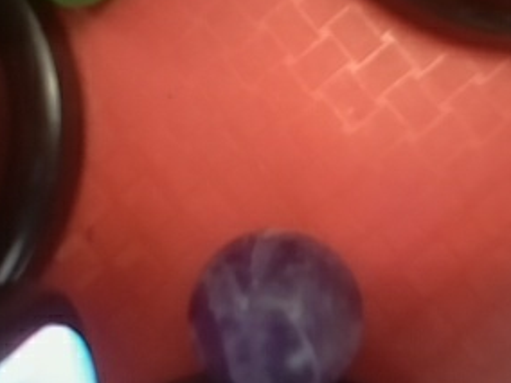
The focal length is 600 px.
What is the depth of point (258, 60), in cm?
10.8
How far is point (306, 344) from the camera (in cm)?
8.2
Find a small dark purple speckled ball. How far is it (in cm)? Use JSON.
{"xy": [276, 304], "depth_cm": 8.3}
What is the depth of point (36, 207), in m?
0.096
